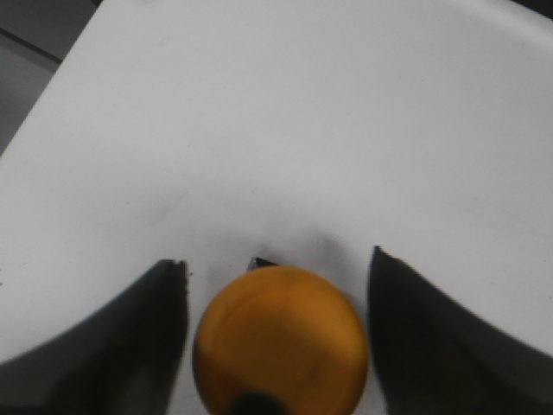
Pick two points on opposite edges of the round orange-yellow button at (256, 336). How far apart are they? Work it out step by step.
True span ≈ 3.8 cm
Endpoints: (195, 336), (365, 336)
Span in the image = 365 − 195 = 170 px
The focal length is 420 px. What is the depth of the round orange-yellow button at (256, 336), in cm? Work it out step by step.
Depth = focal length × true span / span in the image = 420 × 3.8 / 170 = 9.4 cm
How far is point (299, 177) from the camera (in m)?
0.174
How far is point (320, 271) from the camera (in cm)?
16.7
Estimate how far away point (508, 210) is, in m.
0.173
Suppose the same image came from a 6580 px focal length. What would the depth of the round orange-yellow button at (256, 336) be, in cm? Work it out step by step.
Depth = focal length × true span / span in the image = 6580 × 3.8 / 170 = 147.1 cm
